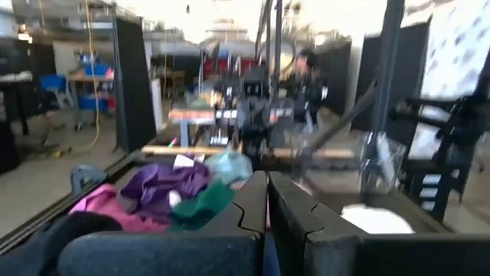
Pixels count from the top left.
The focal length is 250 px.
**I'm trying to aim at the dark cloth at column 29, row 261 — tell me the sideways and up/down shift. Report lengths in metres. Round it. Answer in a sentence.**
Correction is 0.24 m left and 0.15 m down.

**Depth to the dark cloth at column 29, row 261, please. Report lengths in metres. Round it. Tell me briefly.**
Roughly 0.26 m.

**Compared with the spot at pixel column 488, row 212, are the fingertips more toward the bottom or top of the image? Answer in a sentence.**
The fingertips are nearer the top of the image than the spot at pixel column 488, row 212.

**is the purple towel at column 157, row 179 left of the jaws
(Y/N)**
Y

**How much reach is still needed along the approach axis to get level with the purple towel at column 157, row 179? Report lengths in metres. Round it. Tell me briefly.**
Estimated 0.34 m.

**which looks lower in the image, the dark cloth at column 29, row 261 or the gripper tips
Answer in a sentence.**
The dark cloth at column 29, row 261 is lower in the image.

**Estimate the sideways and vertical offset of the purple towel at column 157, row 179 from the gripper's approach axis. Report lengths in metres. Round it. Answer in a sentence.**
The gripper should go 0.19 m left and 0.19 m down.

